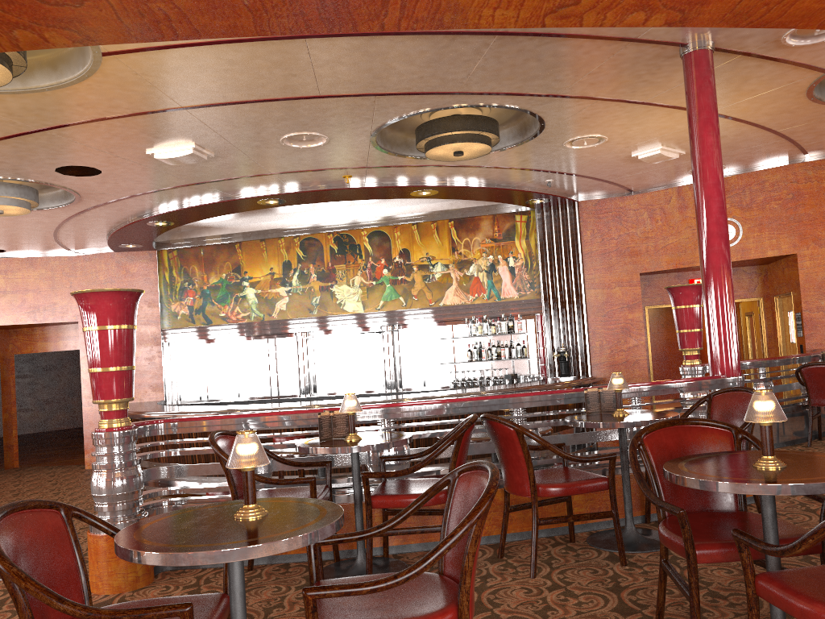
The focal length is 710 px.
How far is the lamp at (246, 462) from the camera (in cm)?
213.6
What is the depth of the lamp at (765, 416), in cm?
234.9
